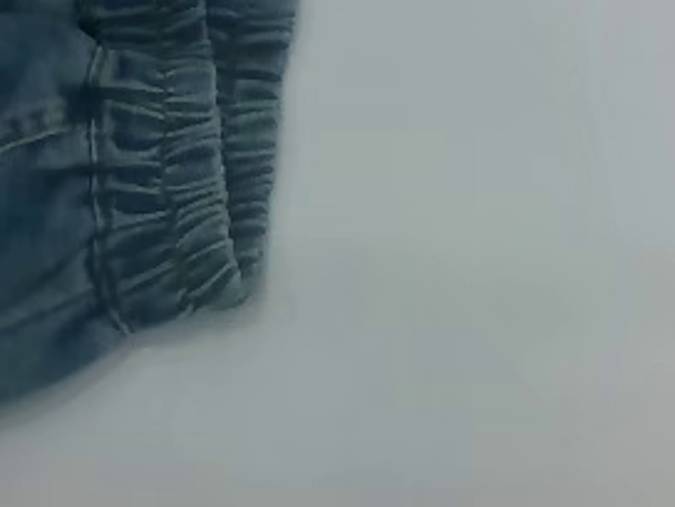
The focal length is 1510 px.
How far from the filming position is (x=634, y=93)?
49.7cm

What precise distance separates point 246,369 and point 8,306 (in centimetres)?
7.5

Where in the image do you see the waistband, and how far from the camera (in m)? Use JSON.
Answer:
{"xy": [189, 88], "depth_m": 0.485}

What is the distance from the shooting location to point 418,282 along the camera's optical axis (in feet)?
1.517

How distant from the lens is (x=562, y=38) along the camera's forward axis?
50.9 cm

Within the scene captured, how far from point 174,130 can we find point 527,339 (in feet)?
0.419

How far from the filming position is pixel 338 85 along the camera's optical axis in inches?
19.71

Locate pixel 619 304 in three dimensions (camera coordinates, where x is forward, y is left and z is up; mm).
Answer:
(458, -83, -15)

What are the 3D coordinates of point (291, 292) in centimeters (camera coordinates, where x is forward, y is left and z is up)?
(46.2, 1.4, -1.2)

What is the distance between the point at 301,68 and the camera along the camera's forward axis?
1.657ft

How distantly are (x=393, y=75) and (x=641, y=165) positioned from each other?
0.085 metres

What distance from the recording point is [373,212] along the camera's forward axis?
476 mm

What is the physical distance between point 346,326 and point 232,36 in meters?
0.113

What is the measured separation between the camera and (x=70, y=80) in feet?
1.590

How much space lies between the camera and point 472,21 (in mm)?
514
